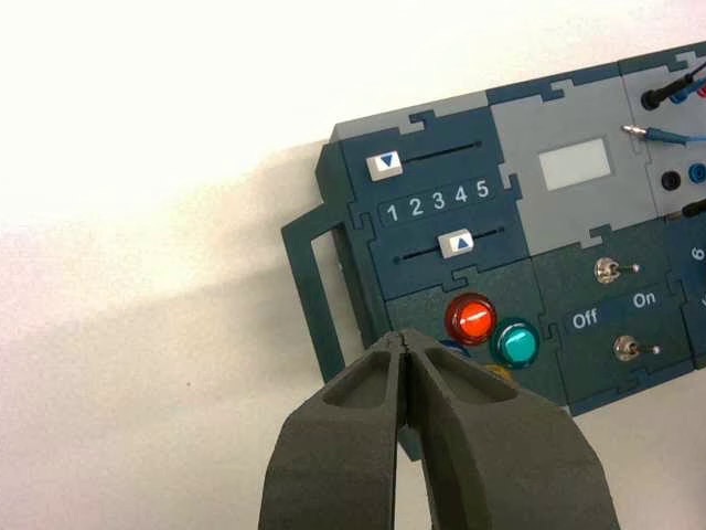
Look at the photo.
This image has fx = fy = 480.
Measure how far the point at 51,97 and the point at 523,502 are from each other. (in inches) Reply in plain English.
A string stretched from the point at 51,97 to the point at 523,502 would measure 15.4 inches.
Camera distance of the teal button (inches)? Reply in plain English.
The estimated depth of the teal button from the camera is 11.4 inches.
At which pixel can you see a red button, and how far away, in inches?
471,318, 11.3 inches
